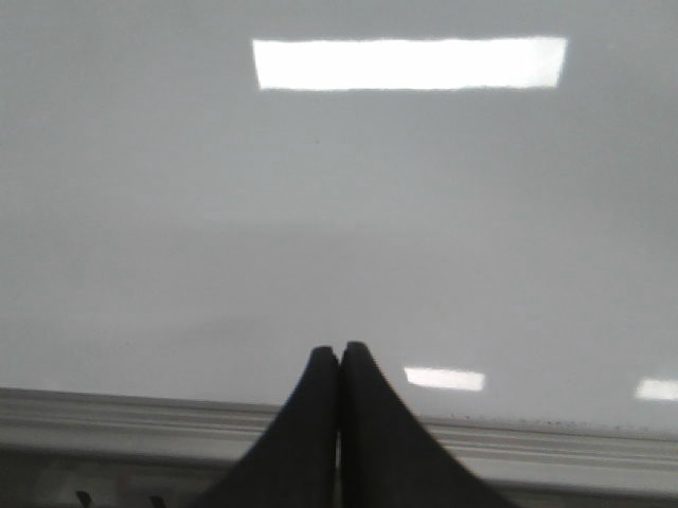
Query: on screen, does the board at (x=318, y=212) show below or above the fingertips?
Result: above
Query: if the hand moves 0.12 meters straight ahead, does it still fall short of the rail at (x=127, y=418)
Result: no
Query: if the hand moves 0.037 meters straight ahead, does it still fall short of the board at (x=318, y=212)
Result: yes
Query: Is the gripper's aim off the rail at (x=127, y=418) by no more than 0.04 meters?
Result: no
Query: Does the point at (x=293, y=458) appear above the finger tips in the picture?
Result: no
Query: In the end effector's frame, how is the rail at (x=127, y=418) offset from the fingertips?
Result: left 0.074 meters, down 0.049 meters, forward 0.050 meters
